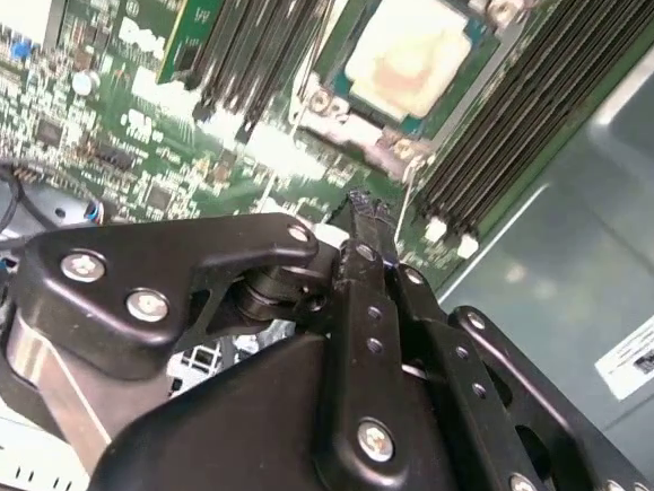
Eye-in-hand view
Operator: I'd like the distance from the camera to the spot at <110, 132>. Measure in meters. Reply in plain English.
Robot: From where the picture was taken, the spot at <110, 132> is about 0.216 m away.
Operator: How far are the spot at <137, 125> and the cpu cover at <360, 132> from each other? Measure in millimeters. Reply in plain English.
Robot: The spot at <137, 125> and the cpu cover at <360, 132> are 107 mm apart.
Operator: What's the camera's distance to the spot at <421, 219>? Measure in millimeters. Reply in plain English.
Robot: The spot at <421, 219> appears at a camera distance of 222 mm.
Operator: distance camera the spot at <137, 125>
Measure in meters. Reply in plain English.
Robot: The spot at <137, 125> appears at a camera distance of 0.214 m.
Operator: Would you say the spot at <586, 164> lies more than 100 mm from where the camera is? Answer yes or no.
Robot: Yes.
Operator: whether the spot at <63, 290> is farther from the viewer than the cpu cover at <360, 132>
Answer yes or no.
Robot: No.
